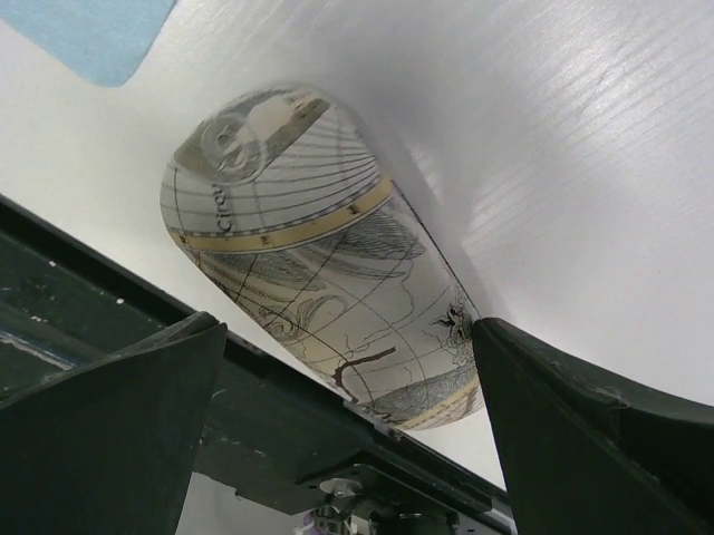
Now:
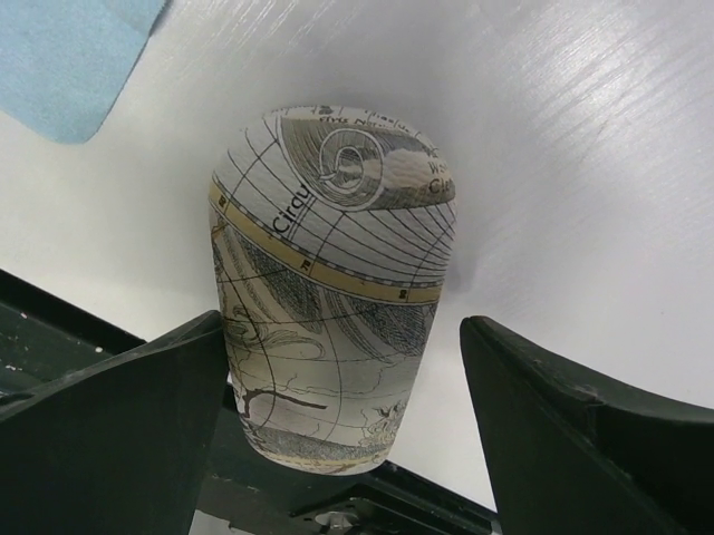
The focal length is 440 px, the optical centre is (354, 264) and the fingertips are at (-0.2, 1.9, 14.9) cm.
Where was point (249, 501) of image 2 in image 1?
[256, 466]
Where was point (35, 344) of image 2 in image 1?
[60, 294]
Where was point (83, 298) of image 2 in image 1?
[105, 246]
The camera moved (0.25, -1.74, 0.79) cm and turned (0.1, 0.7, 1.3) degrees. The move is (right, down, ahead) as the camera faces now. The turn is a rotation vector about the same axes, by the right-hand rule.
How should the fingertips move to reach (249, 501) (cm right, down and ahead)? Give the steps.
Match in image 1: (256, 466)
Lens distortion: small
Without the rotation = (256, 466) rotated by (-0.1, -0.7, -1.3) degrees = (255, 470)
Shift in y = 470 - 501 = -31 px
Pixels from centre = 470 - 264 = 206 px
Depth = (focal length * move down - pixels from centre * move ahead) / shift = (440 * (-1.74) - 206 * 0.79) / (-31) = (-765.6 - 162.74) / (-31) = -928.34 / (-31) = 29.9 cm
Right of the camera ≈ -7.2 cm
Down from the camera ≈ 16.3 cm
Offset = (right, down, depth) - fingertips = (-7.2, 16.3, 29.9) - (-0.2, 1.9, 14.9) = (-7.0, 14.4, 15.0) cm
Between the fingers? no
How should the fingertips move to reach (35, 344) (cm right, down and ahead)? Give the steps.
Match in image 1: (60, 294)
Lens distortion: small
Without the rotation = (60, 294) rotated by (-0.1, -0.7, -1.3) degrees = (53, 302)
Shift in y = 302 - 344 = -42 px
Pixels from centre = 302 - 264 = 38 px
Depth = (focal length * move down - pixels from centre * move ahead) / shift = (440 * (-1.74) - 38 * 0.79) / (-42) = (-765.6 - 30.02) / (-42) = -795.62 / (-42) = 18.9 cm
Right of the camera ≈ -13.9 cm
Down from the camera ≈ 3.5 cm
Offset = (right, down, depth) - fingertips = (-13.9, 3.5, 18.9) - (-0.2, 1.9, 14.9) = (-13.7, 1.6, 4.0) cm
Between the fingers? no
